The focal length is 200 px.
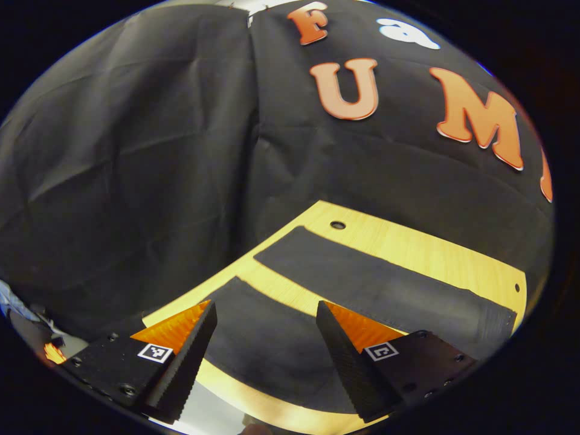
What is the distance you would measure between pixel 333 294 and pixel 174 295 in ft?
2.618

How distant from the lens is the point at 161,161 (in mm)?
576

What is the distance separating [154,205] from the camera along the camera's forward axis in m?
0.606

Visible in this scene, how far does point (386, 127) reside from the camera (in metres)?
0.593

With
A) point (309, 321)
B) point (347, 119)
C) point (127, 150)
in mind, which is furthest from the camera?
point (347, 119)

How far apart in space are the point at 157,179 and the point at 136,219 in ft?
0.634

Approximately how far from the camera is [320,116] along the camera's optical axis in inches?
28.51

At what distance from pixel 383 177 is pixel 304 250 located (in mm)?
457

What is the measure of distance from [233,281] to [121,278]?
0.589m

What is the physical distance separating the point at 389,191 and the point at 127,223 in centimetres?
102.4

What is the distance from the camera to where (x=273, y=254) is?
1.730 ft

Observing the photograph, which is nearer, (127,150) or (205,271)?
(127,150)

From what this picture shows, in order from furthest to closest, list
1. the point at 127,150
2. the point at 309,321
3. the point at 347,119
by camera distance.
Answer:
the point at 347,119
the point at 127,150
the point at 309,321

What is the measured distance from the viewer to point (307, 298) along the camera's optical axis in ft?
1.299

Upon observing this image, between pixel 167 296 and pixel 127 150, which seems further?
pixel 167 296

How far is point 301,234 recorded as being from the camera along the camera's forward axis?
61.9 cm

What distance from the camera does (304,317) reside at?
0.347 metres

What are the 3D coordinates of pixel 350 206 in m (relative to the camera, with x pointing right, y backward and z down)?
(0.274, -0.840, -0.057)

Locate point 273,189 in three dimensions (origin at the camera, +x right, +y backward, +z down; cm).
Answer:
(-8.1, -99.5, -16.7)

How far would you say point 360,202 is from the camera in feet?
2.625

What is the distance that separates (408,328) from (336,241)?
37.1 cm

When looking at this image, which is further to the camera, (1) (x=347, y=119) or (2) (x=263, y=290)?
(1) (x=347, y=119)

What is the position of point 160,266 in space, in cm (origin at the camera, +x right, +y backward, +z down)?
(-56.1, -68.5, 24.4)
